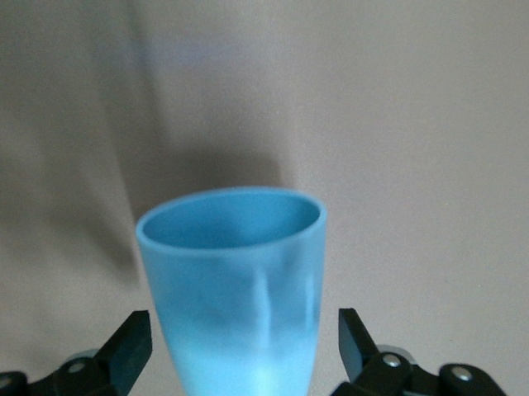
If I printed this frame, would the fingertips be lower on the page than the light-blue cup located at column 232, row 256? Yes.
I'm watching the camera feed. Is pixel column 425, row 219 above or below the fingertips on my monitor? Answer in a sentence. In the photo, pixel column 425, row 219 is above the fingertips.
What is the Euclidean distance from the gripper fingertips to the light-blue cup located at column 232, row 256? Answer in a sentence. The light-blue cup located at column 232, row 256 is located 66 millimetres from the end effector's fingertips.
